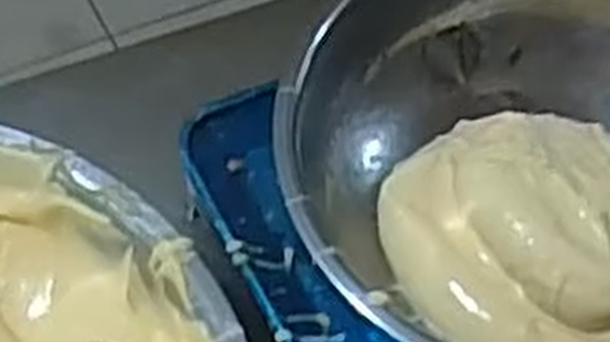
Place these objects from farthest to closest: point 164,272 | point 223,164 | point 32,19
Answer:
point 32,19
point 223,164
point 164,272

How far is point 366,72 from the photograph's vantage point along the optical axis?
22.80 inches

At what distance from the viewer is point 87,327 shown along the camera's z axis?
1.925 ft

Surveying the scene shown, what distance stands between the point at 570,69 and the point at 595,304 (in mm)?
158

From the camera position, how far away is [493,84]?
0.643 meters

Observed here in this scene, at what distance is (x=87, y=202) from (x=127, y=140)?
0.215m

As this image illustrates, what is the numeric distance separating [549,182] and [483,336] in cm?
7.7

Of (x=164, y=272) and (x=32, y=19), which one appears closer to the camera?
(x=164, y=272)

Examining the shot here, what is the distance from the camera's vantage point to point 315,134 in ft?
1.834

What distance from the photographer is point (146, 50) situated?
2.571ft

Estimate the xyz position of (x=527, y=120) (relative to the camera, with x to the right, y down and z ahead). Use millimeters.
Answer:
(110, -25, 596)

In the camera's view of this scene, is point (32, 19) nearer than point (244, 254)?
No

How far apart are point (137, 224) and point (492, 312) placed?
0.167m

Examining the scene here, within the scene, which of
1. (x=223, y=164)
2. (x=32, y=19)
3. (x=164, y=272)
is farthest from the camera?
(x=32, y=19)

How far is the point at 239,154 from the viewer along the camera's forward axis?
0.613 m

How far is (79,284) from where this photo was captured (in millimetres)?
594

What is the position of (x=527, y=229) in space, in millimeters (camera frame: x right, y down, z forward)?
(101, 26, 542)

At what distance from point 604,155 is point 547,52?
7.5cm

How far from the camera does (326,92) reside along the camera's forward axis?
0.562 metres

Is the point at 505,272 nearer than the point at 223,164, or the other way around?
the point at 505,272

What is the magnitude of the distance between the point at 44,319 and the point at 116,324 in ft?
0.132

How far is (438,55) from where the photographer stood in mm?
613

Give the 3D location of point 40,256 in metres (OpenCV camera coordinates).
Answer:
(-0.129, 0.042, 0.598)
